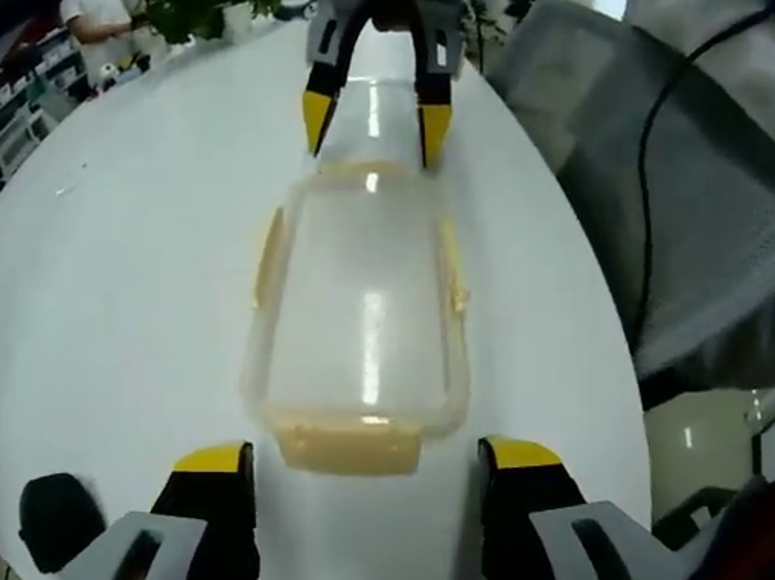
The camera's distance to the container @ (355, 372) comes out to 6 in.
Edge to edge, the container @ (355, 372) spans 5 in.
